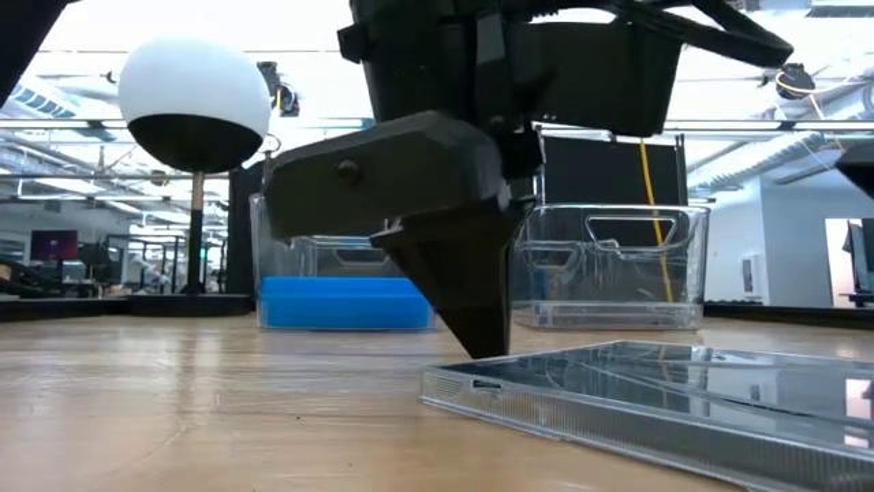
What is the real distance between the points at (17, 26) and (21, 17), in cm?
0.8
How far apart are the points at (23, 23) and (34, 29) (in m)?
0.007
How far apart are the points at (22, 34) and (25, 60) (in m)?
0.02
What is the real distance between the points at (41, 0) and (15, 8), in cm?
1.7
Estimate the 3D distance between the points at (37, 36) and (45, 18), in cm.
1.6
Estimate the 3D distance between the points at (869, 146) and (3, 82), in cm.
55.9
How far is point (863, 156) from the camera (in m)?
0.21
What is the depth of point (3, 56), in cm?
32.7
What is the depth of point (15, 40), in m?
0.32
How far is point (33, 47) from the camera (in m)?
0.33
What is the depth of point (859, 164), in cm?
22.0
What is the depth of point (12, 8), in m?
0.31
